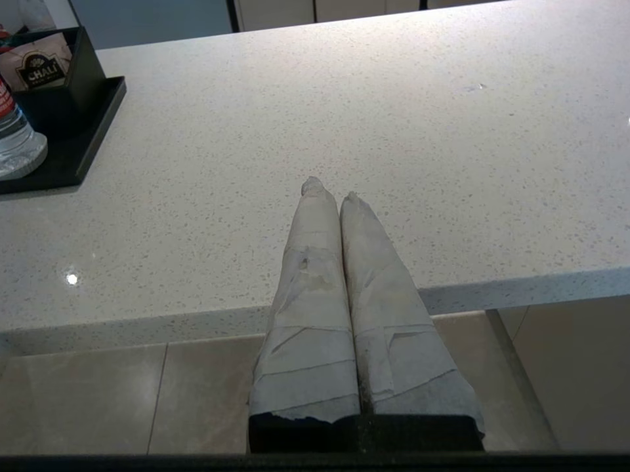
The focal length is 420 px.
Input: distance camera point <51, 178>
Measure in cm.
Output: around 45.2 cm
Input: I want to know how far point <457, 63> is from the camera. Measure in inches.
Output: around 23.6 in
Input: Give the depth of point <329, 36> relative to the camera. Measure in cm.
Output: around 70.2 cm
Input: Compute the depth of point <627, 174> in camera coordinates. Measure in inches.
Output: around 16.2 in
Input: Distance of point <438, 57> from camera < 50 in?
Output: yes
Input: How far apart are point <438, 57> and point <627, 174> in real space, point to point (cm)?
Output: around 31.2 cm
